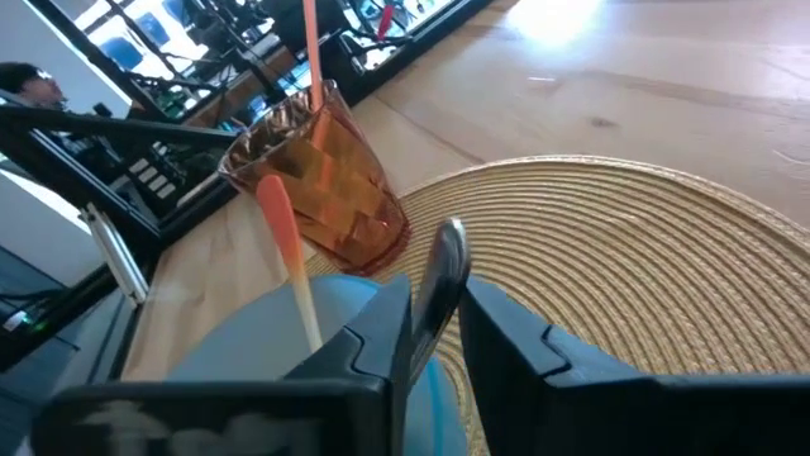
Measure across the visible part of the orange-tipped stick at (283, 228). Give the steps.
Physical size ≈ 7.4 cm
Opposite edges: (265, 176), (318, 325)
Size in the image = √((318 − 265)² + (325 − 176)²) = 158 px
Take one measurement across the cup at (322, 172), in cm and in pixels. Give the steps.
Physical size ≈ 13.1 cm
Opposite edges: (265, 115), (400, 250)
Size in the image = √((400 − 265)² + (250 − 115)²) = 191 px
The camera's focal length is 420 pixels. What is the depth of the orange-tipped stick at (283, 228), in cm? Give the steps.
Distance from the camera = focal length × physical size / size in the image = 420 × 7.4 / 158 = 19.7 cm
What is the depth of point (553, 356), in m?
0.065
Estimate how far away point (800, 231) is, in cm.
16.2
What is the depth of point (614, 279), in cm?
19.0
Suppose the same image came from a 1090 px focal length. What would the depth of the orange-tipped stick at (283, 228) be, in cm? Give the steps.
Distance from the camera = focal length × physical size / size in the image = 1090 × 7.4 / 158 = 51.1 cm
